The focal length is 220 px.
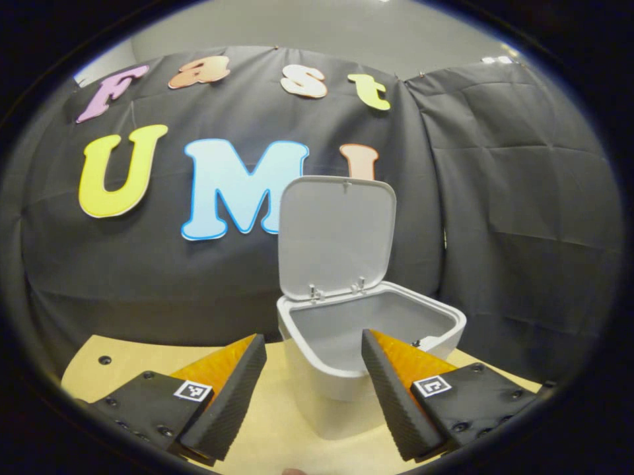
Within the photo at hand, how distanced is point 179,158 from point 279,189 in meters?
0.317

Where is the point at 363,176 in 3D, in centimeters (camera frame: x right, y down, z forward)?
(16.5, -24.5, 70.5)

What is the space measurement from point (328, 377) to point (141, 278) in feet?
1.881

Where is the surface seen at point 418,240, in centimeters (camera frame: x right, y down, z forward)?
(39.2, 1.1, 75.0)

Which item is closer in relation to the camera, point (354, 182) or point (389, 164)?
point (354, 182)

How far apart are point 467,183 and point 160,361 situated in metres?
1.296

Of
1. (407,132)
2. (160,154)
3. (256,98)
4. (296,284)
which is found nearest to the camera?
(296,284)

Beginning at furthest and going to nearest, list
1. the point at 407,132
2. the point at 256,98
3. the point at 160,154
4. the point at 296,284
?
the point at 407,132
the point at 256,98
the point at 160,154
the point at 296,284

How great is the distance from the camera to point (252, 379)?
95 mm

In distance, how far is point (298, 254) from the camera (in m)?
0.297

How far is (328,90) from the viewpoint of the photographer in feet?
2.091

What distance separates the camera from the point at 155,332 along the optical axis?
439 millimetres

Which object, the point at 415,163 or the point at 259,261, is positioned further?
the point at 415,163

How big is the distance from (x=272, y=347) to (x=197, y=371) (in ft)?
1.844

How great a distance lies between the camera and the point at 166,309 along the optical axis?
458 mm

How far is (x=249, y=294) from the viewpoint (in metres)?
0.570

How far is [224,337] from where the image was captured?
537mm

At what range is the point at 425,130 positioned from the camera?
0.764 m

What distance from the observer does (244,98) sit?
530mm

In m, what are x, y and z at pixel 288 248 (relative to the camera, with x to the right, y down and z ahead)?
(-0.040, 0.017, 0.289)

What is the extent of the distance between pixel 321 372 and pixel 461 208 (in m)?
0.834

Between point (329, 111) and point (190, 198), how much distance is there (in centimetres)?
57.7

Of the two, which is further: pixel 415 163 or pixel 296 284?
pixel 415 163
